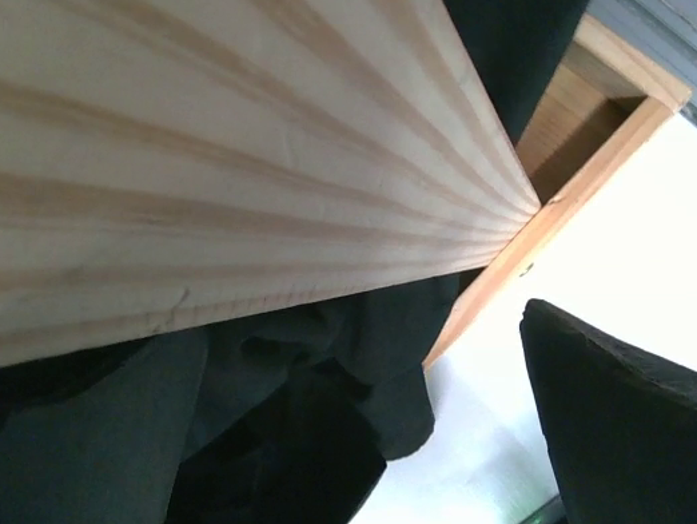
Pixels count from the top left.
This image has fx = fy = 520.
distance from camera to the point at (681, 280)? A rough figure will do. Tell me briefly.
Maybe 12 inches.

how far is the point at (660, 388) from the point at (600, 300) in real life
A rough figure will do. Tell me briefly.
Around 10 inches, point to point.

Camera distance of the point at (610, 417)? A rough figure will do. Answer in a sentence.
I'd estimate 4 inches.

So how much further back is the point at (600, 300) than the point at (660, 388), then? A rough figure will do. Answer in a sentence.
My estimate is 10 inches.

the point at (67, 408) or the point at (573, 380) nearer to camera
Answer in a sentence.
The point at (67, 408) is closest.

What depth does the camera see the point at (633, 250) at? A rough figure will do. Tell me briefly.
About 13 inches.

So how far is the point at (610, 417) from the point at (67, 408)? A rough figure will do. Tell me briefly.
About 4 inches.

